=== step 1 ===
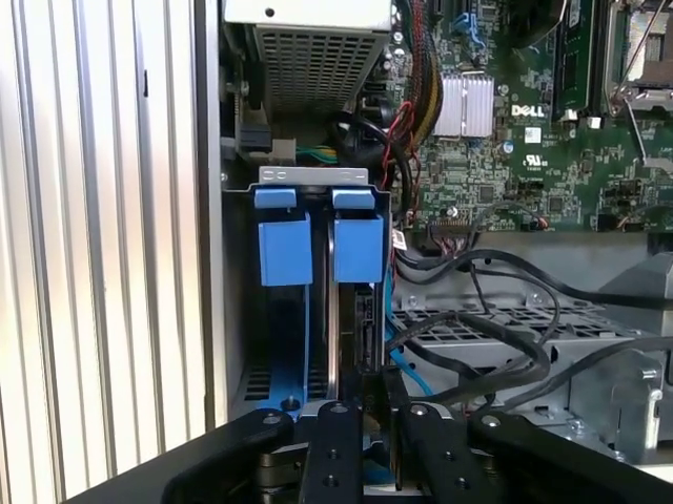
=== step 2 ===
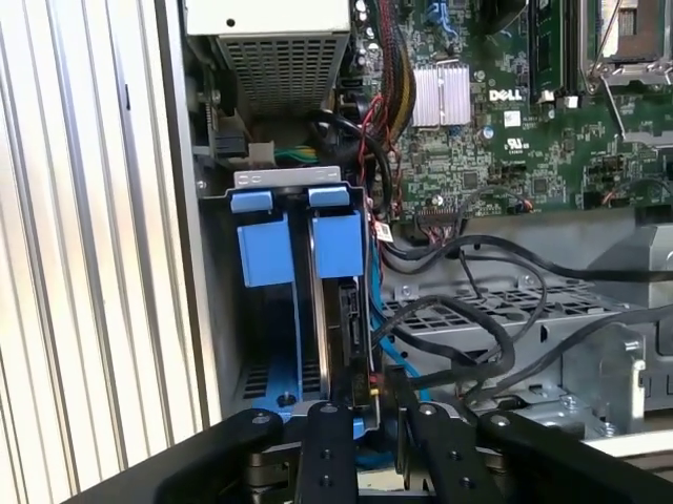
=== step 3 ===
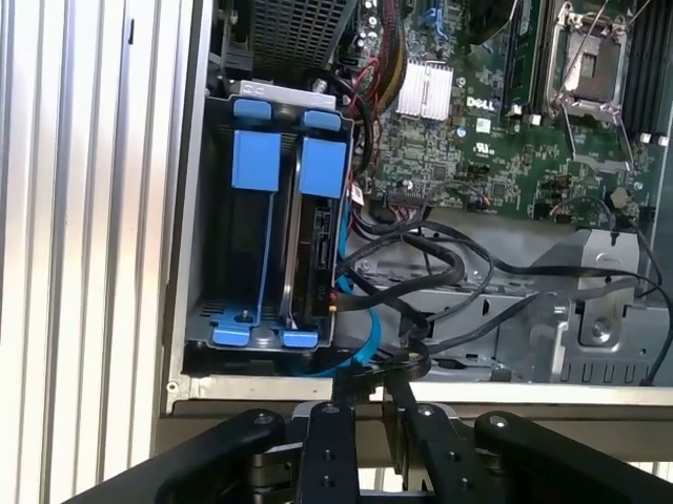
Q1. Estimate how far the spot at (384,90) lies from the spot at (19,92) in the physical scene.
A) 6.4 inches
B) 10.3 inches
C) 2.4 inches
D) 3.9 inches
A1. B) 10.3 inches

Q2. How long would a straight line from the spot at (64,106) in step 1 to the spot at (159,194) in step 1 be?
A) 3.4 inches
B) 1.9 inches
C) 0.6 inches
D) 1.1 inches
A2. A) 3.4 inches

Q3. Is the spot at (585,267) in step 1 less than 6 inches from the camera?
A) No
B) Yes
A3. A) No

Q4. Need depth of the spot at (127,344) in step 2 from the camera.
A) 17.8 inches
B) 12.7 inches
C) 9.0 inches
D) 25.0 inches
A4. B) 12.7 inches

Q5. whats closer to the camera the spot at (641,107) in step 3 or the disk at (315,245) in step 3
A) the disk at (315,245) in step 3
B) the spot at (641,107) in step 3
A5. A) the disk at (315,245) in step 3

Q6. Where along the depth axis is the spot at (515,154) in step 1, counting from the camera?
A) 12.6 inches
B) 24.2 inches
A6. A) 12.6 inches

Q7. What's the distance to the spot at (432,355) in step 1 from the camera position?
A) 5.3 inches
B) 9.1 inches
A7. B) 9.1 inches

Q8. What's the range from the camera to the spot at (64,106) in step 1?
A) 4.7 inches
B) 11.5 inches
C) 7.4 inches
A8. B) 11.5 inches

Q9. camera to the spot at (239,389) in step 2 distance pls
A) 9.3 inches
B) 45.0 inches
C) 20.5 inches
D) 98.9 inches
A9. A) 9.3 inches

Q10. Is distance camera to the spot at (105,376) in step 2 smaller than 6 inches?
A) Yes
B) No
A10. B) No

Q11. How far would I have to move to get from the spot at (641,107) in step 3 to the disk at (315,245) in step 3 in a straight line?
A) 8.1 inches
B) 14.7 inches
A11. B) 14.7 inches

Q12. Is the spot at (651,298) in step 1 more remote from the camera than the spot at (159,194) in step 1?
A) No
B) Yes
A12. A) No

